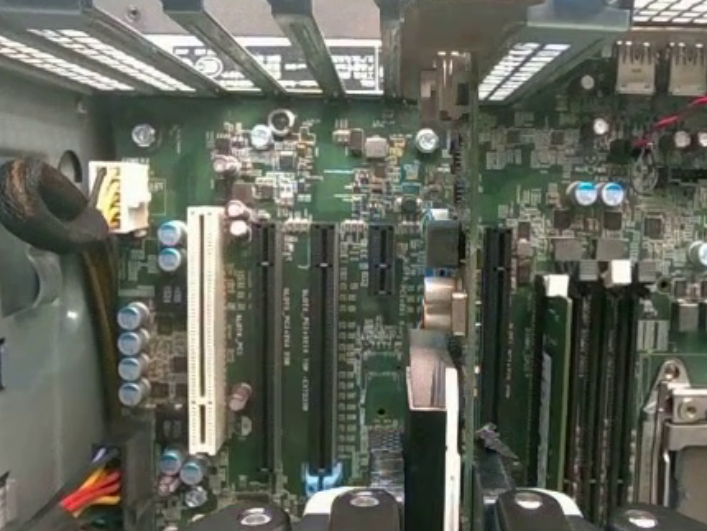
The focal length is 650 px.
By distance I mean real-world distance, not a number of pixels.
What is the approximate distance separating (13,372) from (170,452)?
0.066m

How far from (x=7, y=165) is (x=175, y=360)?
0.092 m

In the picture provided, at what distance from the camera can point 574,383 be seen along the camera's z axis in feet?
0.757

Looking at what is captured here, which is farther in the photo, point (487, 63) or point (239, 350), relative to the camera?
point (239, 350)

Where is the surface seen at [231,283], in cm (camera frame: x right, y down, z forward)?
(-4.3, 0.6, 23.6)

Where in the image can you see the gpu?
[431,413]

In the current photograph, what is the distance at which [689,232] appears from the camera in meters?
0.226

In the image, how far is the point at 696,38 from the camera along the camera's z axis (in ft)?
0.635

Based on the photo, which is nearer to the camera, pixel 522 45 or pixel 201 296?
pixel 522 45

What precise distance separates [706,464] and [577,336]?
70mm

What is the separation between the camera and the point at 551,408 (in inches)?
8.67

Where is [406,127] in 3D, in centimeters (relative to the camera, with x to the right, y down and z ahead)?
(1.9, -4.9, 22.9)

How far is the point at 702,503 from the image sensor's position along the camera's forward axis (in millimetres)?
234

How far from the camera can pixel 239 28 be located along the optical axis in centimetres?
13.9

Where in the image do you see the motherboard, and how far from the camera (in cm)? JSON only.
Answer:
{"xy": [359, 175], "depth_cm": 23.1}

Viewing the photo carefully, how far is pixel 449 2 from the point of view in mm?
116

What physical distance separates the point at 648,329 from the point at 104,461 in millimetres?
194

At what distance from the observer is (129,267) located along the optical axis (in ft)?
0.781
